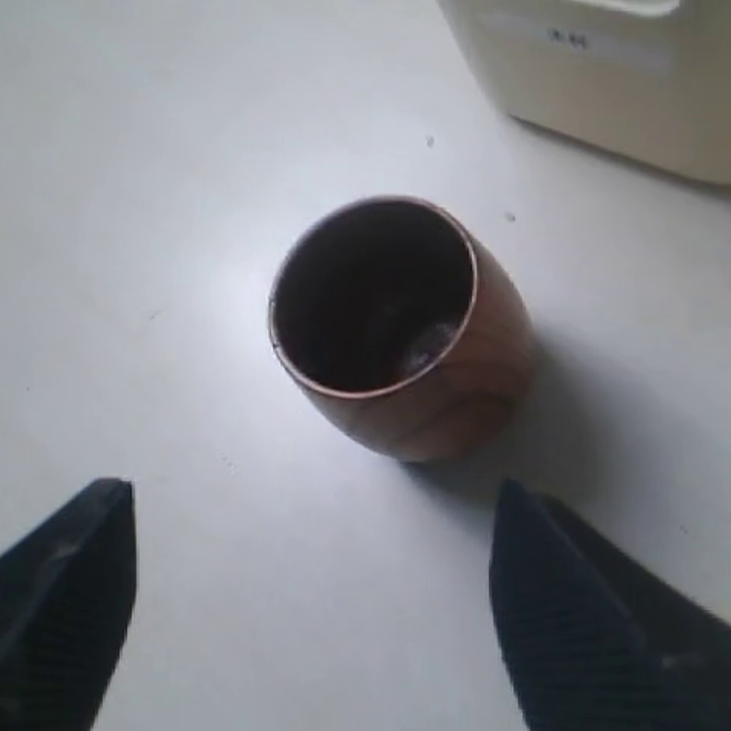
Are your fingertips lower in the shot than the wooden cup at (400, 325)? yes
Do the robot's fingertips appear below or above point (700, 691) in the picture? above
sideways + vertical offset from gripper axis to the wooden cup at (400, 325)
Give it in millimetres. 32 millimetres to the right / 25 millimetres down
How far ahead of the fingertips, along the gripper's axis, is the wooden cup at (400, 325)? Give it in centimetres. 16.3 centimetres
